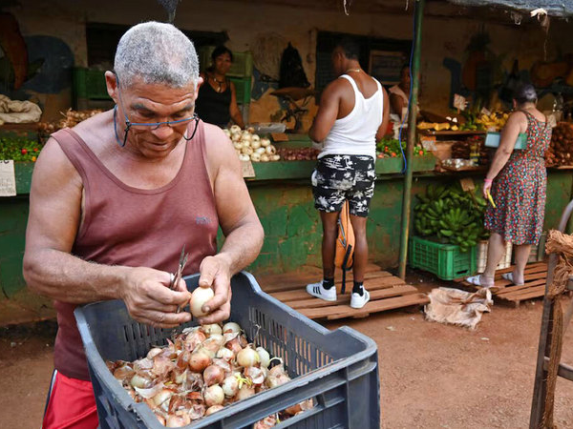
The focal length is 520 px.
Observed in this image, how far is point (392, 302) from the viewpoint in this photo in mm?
5430

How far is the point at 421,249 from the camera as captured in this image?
21.4 feet

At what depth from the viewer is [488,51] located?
7.86 m

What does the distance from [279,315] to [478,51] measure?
719 cm

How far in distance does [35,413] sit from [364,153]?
3.46 m

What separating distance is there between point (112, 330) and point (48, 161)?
60cm

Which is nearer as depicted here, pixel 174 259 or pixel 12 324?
pixel 174 259

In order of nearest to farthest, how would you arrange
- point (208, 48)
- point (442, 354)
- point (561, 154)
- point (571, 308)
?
point (571, 308)
point (442, 354)
point (208, 48)
point (561, 154)

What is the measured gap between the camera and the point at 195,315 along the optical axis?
1571 mm

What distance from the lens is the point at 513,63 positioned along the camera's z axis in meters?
8.14

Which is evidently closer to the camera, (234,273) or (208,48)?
(234,273)

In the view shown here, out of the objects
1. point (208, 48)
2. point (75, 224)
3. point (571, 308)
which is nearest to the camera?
point (75, 224)

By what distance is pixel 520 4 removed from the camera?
4956 mm

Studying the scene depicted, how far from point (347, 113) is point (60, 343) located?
355cm

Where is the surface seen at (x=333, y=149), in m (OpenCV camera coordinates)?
(0.45, -0.62, 4.99)

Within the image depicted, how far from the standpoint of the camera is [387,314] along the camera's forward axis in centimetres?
553

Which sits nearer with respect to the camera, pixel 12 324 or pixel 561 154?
pixel 12 324

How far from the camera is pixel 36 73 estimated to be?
5391 millimetres

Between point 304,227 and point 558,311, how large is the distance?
3.55m

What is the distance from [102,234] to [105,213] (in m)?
0.07

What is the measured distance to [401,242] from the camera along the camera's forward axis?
5.93m

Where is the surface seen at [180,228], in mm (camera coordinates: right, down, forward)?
(-377, 49, 1867)

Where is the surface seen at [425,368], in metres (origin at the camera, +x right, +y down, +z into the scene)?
(1.18, 1.31, 4.44)
